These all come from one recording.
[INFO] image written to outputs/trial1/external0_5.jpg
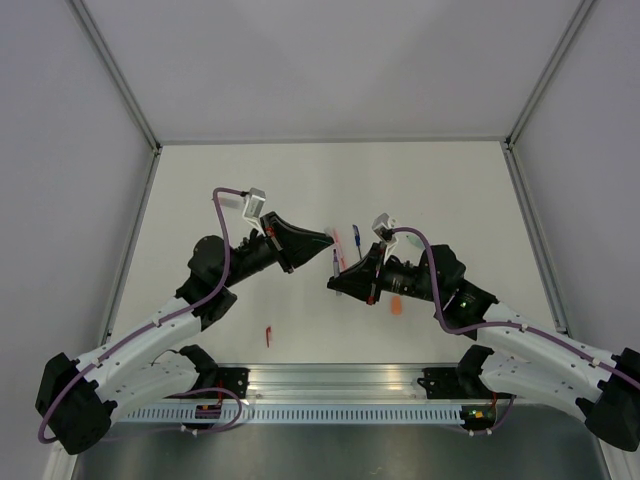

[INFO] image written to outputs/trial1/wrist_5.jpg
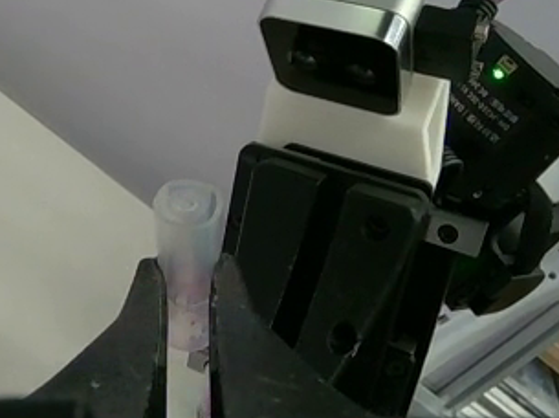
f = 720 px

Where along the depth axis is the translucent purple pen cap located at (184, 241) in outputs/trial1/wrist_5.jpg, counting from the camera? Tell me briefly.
13.1 cm, roughly.
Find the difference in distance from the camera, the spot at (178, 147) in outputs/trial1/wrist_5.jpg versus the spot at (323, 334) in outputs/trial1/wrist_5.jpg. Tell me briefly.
Approximately 60.6 cm.
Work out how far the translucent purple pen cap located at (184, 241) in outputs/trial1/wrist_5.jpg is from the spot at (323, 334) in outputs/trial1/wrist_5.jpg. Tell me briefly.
Approximately 8.9 cm.
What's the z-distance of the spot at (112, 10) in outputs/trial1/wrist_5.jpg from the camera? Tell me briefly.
75.3 cm or so.
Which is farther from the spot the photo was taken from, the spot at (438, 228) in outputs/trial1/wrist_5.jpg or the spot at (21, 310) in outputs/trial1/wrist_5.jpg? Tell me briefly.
The spot at (21, 310) in outputs/trial1/wrist_5.jpg is more distant.
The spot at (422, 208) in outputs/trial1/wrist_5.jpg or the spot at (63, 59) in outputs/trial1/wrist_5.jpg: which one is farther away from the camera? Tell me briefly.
That's the spot at (63, 59) in outputs/trial1/wrist_5.jpg.
